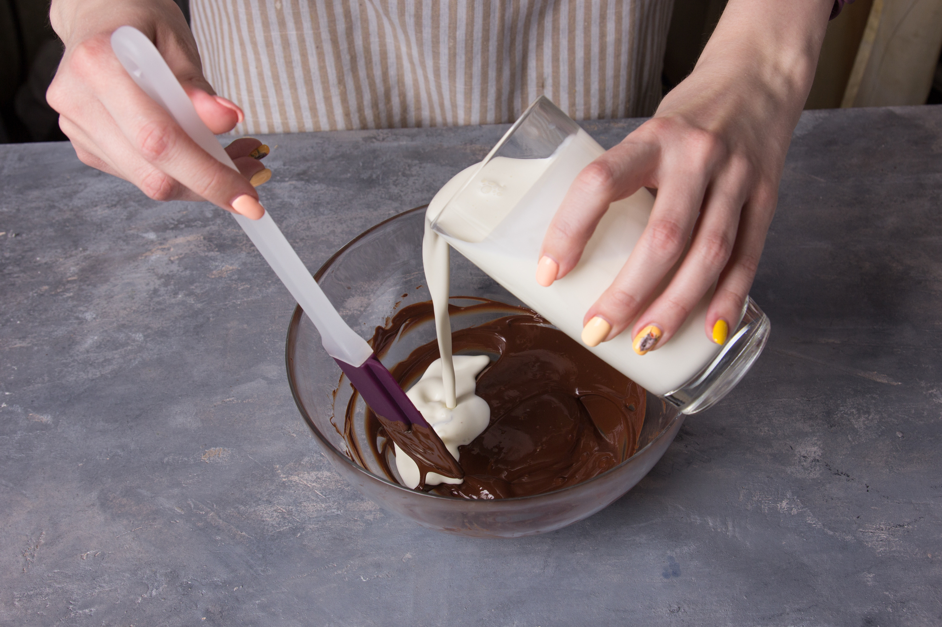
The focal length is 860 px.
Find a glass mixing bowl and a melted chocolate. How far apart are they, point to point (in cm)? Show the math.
Glass mixing bowl: at (330, 394), depth ≈ 45.8 cm
Melted chocolate: at (525, 405), depth ≈ 46.9 cm
Gap in the image plane ≈ 10.4 cm
Depth gap = 46.9 - 45.8 = 1.1 cm
Total distance = sqrt(gap in the image plane^2 + depth gap^2) = sqrt(10.4^2 + 1.1^2) = 10.5 cm
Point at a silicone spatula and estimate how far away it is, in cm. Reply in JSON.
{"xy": [292, 271], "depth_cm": 39.3}
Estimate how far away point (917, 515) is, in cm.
42.4
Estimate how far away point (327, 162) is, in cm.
63.0
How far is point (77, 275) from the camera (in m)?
0.56
